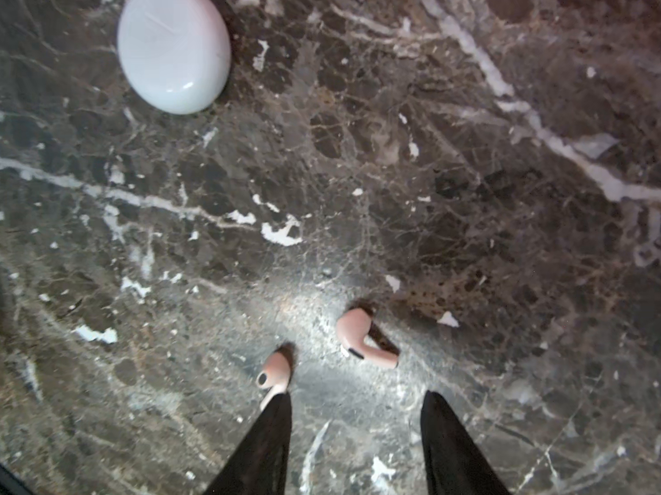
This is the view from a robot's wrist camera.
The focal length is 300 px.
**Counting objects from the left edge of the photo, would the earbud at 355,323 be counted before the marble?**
no

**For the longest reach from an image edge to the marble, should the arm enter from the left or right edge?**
right

